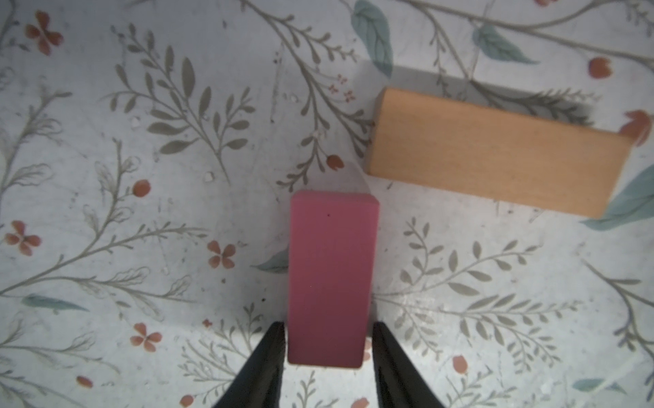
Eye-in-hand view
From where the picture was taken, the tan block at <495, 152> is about 6.8 cm away.
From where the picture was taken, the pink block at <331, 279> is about 7.8 cm away.
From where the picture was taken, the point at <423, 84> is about 7.7 cm away.
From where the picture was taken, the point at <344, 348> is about 8.3 cm away.
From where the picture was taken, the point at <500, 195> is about 7.1 cm away.
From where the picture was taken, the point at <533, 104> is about 7.8 cm away.
